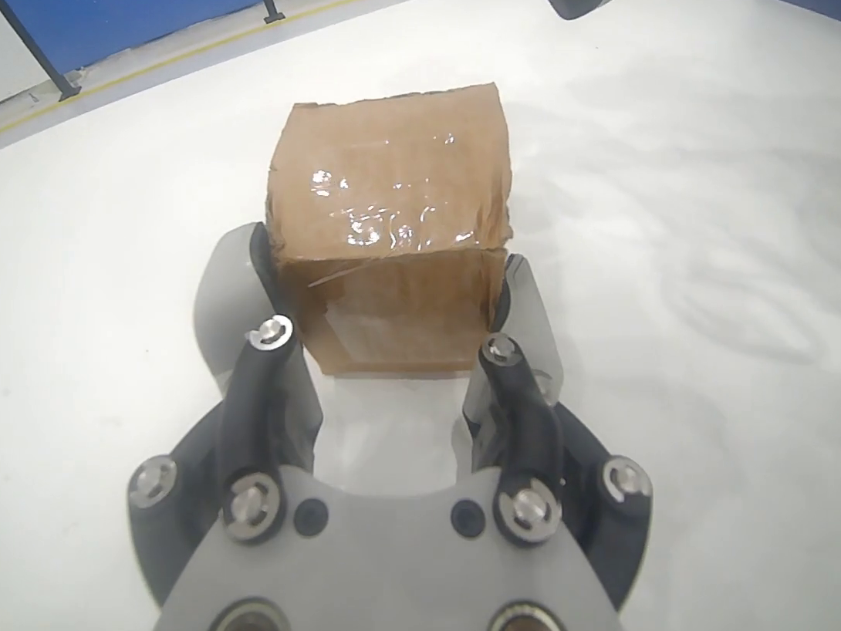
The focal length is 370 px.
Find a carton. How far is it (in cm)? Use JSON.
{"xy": [390, 194], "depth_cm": 10.6}
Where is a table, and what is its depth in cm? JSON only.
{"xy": [687, 242], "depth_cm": 17.4}
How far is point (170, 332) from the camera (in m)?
0.19
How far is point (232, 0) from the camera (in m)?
2.40
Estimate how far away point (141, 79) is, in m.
2.28
